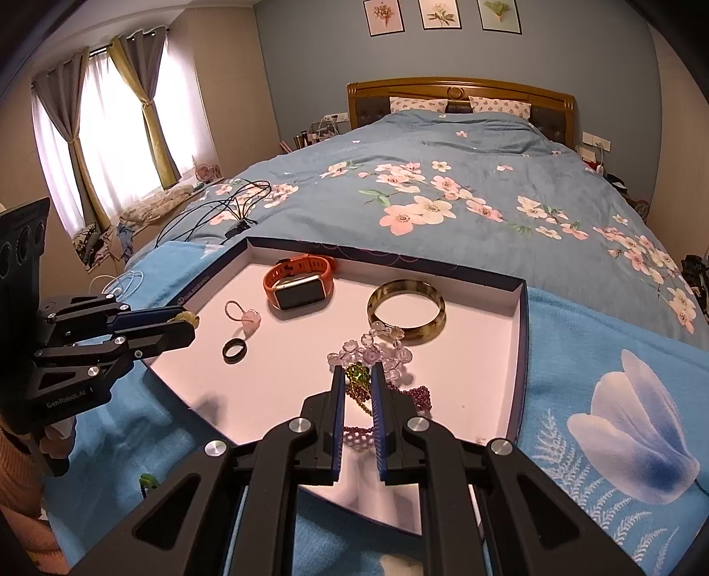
With the camera turning leftward, would whatever is at the centre of the current view leave the shot later or earlier than the tray at (473, 367)?
Later.

Which side of the frame should the arm head for if it wants to avoid the tray at (473, 367): left or right?
Left.

